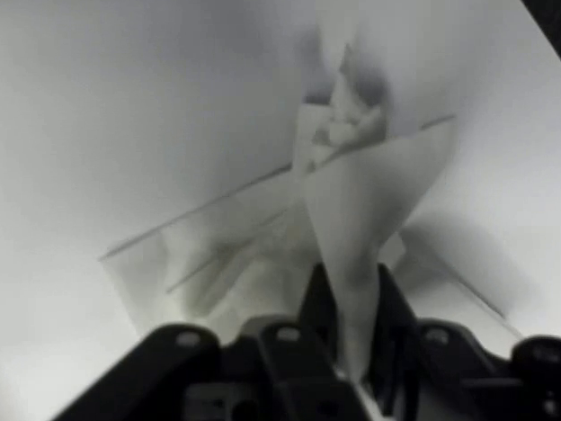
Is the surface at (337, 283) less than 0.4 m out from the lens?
Yes
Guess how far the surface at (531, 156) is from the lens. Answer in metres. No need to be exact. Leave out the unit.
0.20
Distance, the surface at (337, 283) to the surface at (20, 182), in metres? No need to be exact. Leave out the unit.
0.08
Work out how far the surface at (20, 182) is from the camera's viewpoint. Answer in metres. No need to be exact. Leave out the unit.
0.15
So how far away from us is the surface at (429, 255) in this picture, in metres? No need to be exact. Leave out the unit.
0.20
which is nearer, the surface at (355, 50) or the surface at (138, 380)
surface at (138, 380)
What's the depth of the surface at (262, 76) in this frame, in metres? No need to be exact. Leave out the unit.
0.17
